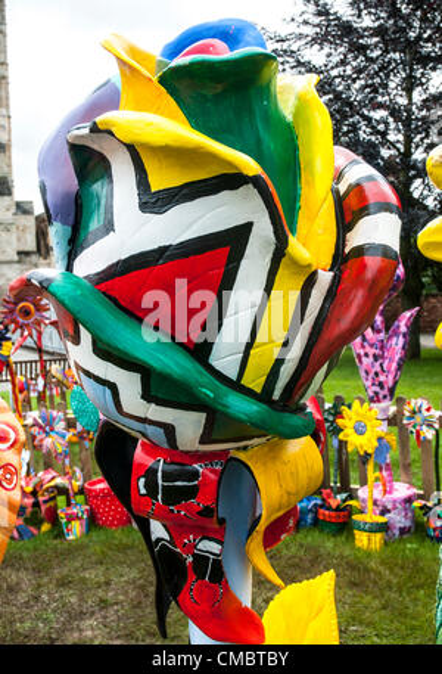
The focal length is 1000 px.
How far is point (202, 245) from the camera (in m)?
2.187
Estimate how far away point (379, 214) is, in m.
2.299
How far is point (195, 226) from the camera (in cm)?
218.5
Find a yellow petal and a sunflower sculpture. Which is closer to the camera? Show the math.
Yellow petal: pixel (313, 164), depth ≈ 227.0 cm
Sunflower sculpture: pixel (366, 449), depth ≈ 459.8 cm
Comparison: 227.0 < 459.8
Closer to the camera: yellow petal
